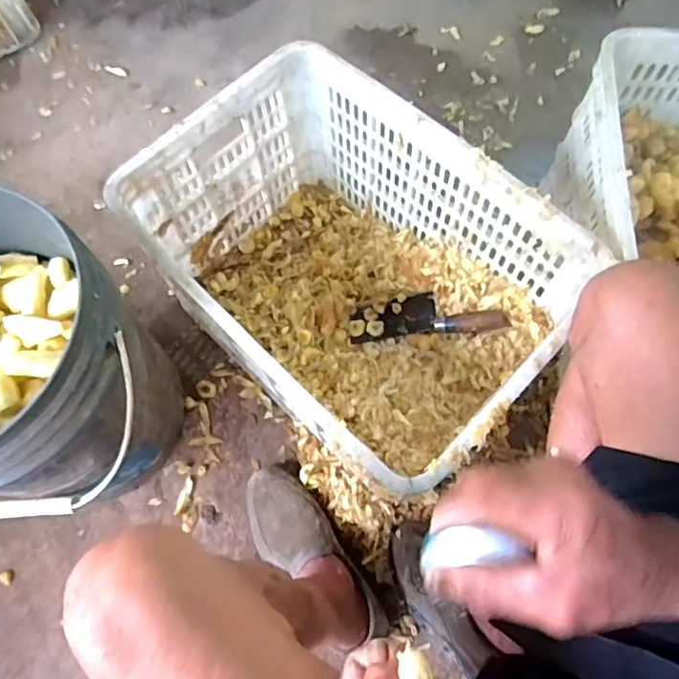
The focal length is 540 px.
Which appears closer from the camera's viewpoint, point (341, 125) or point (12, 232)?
point (12, 232)

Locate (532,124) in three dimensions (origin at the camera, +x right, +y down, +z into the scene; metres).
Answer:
(0.366, -0.407, 1.028)

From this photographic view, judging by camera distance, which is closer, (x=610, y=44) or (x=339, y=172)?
(x=610, y=44)

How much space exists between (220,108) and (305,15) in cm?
59.4

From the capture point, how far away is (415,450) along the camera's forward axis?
71.8 centimetres

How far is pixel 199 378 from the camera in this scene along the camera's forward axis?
2.789 feet

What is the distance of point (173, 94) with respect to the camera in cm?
109.2

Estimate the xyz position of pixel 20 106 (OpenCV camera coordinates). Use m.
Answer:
(-0.651, -0.475, 1.096)

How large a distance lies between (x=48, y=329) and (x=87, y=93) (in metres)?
0.72

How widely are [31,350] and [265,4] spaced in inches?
37.33

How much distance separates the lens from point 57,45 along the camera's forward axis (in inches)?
45.79

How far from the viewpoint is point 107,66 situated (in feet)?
3.71

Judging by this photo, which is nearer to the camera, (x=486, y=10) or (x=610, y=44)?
(x=610, y=44)

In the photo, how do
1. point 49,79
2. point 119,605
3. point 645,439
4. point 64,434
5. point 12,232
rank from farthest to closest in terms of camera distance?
point 49,79
point 12,232
point 64,434
point 645,439
point 119,605

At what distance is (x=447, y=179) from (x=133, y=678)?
0.63 m

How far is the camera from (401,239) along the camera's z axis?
0.86m

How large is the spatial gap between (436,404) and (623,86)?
1.759 ft

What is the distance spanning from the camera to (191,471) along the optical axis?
796 mm

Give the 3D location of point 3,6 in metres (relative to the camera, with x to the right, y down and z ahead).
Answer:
(-0.685, -0.679, 1.098)

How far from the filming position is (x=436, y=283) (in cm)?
79.4

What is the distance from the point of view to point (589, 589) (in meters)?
0.26

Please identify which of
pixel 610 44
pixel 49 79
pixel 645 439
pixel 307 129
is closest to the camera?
pixel 645 439

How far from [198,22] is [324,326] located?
2.628 ft
